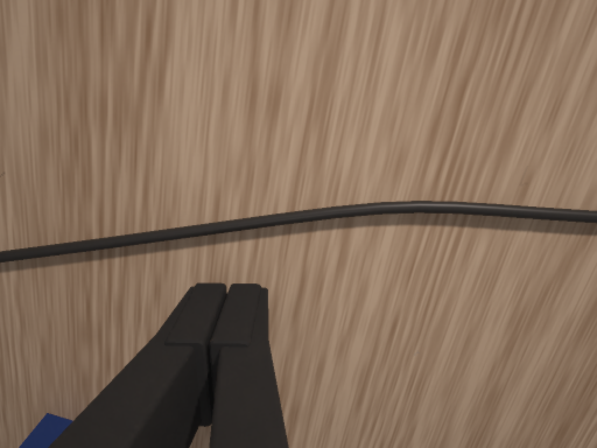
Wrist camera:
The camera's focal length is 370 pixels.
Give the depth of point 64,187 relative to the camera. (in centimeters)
10.3 centimeters
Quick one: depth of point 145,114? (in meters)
0.096 meters
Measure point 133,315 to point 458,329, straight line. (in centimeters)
10.2 centimeters
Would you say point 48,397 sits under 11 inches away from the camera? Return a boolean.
true
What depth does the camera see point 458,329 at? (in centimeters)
11.5 centimeters
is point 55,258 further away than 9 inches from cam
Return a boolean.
false
